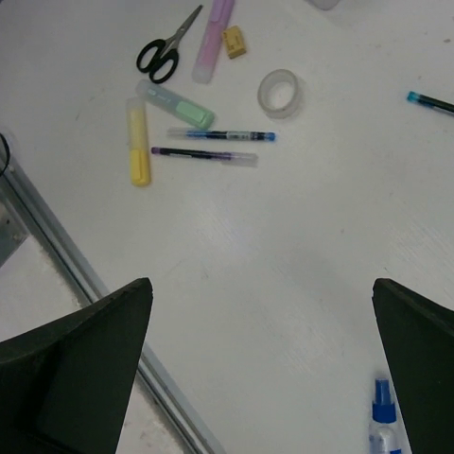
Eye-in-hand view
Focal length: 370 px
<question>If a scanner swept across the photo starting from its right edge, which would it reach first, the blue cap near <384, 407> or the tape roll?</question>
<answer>the blue cap</answer>
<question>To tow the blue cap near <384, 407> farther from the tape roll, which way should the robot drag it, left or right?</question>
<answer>right</answer>
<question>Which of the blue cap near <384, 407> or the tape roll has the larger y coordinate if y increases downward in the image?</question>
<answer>the blue cap</answer>
